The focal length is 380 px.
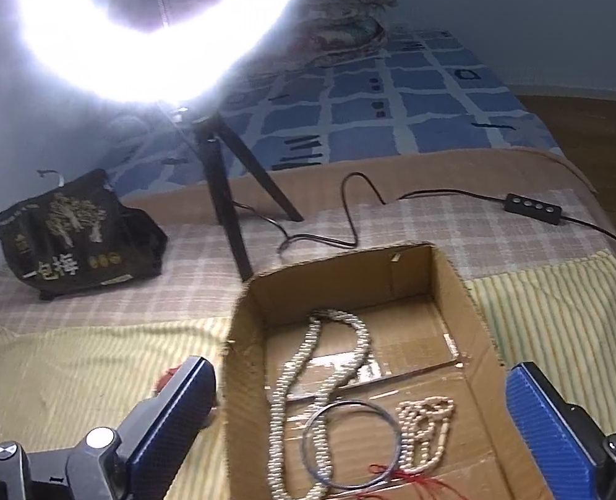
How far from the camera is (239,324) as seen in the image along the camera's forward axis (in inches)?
11.36

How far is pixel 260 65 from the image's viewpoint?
1.006 m

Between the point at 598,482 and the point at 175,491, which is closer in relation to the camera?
the point at 598,482

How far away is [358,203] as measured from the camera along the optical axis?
0.460 m

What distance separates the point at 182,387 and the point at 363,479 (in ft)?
0.610

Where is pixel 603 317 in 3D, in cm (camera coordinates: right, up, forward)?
(25.6, -6.0, 25.6)

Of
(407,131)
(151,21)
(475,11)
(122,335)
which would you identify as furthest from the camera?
(475,11)

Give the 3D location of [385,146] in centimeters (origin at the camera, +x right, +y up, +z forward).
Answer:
(12.2, 16.7, 58.4)

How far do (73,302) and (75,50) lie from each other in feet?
1.037

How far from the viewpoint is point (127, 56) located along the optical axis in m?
0.284

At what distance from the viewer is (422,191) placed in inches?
17.57

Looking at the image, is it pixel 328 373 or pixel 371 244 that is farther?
pixel 371 244

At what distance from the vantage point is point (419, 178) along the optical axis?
0.474 metres

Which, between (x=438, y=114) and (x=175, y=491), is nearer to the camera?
(x=175, y=491)

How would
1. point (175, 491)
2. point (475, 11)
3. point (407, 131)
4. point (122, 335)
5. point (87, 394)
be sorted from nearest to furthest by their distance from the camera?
point (175, 491) < point (87, 394) < point (122, 335) < point (407, 131) < point (475, 11)

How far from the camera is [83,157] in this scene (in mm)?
811

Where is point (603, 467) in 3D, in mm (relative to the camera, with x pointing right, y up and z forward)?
(62, -48, 53)

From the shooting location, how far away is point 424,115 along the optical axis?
65.4 centimetres

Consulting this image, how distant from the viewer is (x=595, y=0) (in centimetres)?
100.8

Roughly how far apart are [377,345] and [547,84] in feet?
5.490

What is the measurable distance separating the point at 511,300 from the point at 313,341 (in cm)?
17.9

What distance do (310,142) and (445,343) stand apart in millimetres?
459

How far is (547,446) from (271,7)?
0.323 metres
